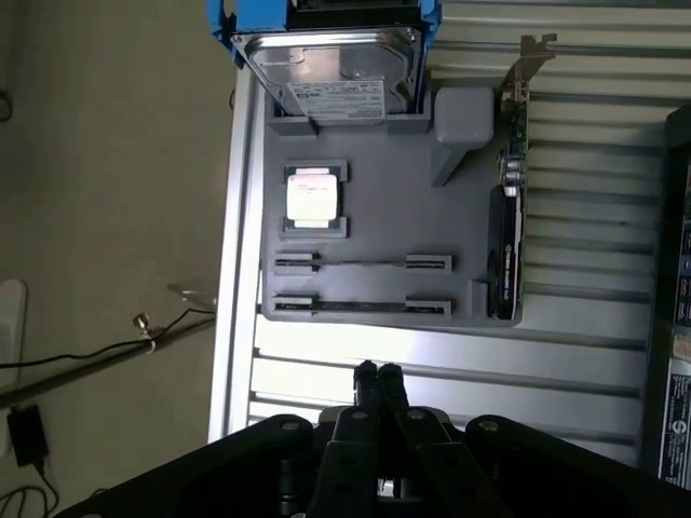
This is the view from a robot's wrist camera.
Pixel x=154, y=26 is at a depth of four feet.
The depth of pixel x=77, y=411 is four feet.
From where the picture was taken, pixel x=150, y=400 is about four feet away.
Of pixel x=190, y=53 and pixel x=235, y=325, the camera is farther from pixel x=190, y=53.
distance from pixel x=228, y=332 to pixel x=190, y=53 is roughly four feet
